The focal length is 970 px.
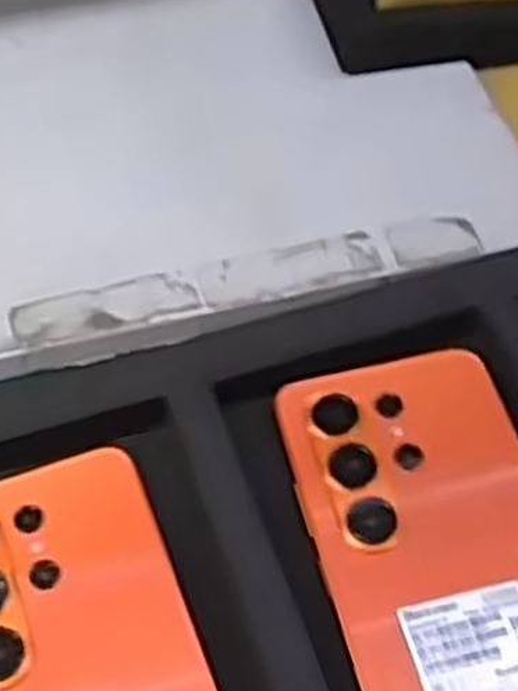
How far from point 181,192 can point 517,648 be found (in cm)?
51.3

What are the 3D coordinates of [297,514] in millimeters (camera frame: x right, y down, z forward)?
(12, 56, 323)

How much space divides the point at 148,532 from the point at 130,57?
1.664 feet

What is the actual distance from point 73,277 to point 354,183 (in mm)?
232

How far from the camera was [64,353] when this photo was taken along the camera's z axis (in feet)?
1.656

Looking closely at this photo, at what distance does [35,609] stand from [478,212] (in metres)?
0.429

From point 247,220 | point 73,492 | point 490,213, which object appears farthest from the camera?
point 247,220

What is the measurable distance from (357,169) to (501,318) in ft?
1.170

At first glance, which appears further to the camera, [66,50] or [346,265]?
[66,50]

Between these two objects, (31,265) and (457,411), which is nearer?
(457,411)

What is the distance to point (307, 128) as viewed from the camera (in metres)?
0.703

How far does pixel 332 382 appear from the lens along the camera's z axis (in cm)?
34.3

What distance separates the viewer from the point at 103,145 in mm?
749

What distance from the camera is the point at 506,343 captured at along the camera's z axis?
0.349 meters

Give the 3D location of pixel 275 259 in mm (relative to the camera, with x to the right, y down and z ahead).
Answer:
(8, -47, 537)

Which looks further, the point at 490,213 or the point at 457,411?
the point at 490,213

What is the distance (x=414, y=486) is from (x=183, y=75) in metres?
0.485

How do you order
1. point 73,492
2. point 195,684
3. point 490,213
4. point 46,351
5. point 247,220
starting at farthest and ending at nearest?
point 247,220 > point 490,213 > point 46,351 > point 73,492 > point 195,684

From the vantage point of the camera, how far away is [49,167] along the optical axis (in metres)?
0.752

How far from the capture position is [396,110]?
2.189 feet

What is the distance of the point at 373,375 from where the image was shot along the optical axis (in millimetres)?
346

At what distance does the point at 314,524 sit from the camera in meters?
0.320

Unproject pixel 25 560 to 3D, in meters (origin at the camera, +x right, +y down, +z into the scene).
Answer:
(-0.075, 0.069, 0.306)
